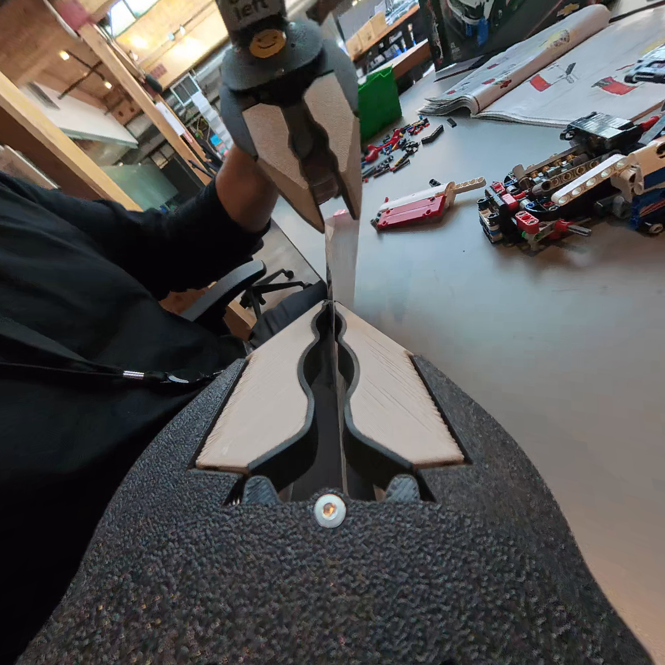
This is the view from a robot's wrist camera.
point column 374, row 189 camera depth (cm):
48.6
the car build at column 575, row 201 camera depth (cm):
20.1
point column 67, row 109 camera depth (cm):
450.4
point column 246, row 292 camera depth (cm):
182.7
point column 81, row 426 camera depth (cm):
21.0
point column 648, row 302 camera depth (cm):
15.5
